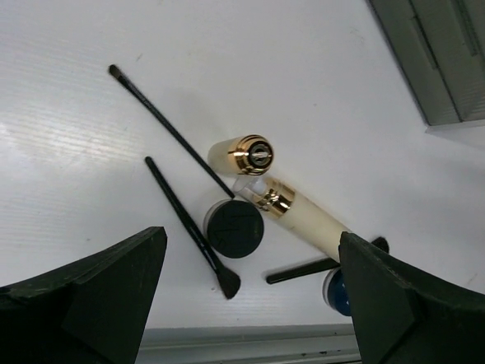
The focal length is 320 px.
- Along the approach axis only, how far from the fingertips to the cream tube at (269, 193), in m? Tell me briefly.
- 0.143 metres forward.
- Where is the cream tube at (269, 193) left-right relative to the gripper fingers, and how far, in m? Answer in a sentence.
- It's 0.011 metres to the right.
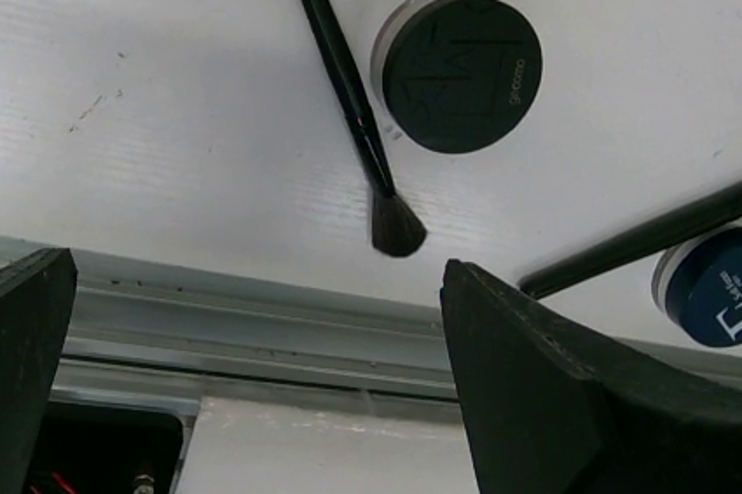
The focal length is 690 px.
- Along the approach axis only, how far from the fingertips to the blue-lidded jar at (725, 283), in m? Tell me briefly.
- 0.096 metres forward.
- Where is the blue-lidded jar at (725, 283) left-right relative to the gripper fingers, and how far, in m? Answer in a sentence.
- It's 0.222 metres to the right.
